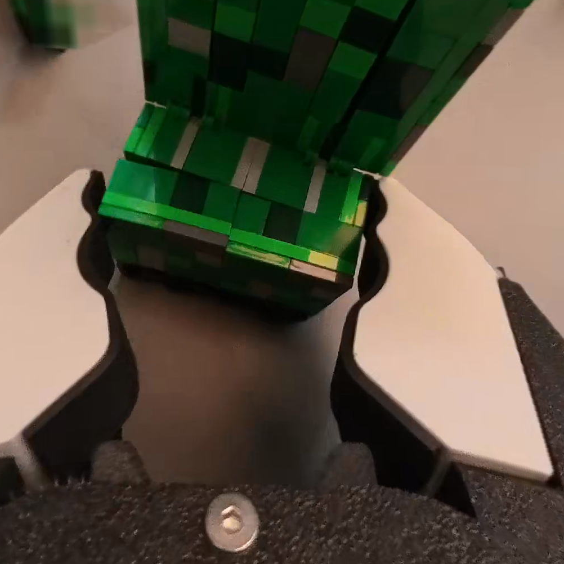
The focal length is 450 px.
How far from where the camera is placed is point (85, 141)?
156 mm

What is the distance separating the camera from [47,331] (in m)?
0.075

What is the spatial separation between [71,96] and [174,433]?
0.127 m

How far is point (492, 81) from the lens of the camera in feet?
0.664

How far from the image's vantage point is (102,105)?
0.528 ft

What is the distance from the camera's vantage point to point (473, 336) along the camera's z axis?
8.2cm

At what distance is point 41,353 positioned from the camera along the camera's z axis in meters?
0.071

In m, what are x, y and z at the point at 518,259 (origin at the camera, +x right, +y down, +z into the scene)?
(0.088, -0.011, 0.183)

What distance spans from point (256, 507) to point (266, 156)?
0.272 ft

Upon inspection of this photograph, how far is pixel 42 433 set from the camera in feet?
0.206

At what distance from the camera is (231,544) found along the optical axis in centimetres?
5.7

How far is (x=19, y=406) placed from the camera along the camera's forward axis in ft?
0.213

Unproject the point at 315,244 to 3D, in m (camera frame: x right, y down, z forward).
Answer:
(0.007, -0.010, 0.113)

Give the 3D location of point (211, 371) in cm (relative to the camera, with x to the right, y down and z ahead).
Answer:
(-2.4, 2.7, 14.9)

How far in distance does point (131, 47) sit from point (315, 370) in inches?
5.69

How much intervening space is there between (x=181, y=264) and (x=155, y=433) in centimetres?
5.3

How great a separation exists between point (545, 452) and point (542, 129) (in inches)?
6.99
